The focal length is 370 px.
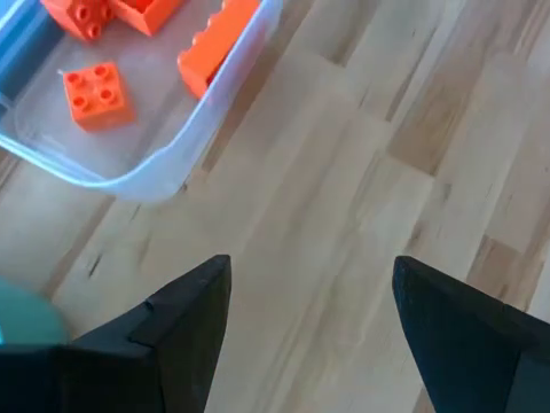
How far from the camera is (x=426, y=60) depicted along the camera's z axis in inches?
10.47

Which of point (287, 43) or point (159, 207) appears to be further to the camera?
point (287, 43)

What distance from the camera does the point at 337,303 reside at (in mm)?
227

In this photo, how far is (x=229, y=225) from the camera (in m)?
0.236

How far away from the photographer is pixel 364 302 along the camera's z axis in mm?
227

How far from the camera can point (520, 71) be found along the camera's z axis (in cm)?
26.6

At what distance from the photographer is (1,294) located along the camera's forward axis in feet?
0.613

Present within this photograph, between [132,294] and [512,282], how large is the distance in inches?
9.43

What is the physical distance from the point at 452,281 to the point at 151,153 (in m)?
0.205

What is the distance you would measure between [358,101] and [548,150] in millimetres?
139

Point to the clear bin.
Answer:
(164,149)

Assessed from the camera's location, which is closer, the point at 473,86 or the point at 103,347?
the point at 103,347

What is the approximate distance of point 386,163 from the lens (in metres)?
0.248

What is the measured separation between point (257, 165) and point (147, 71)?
3.92 inches

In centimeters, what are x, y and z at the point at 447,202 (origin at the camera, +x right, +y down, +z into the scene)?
(11.5, -0.3, 24.3)

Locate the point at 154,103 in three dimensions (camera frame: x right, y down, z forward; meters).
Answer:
(-0.080, -0.068, 0.250)

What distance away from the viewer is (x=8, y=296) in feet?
0.624
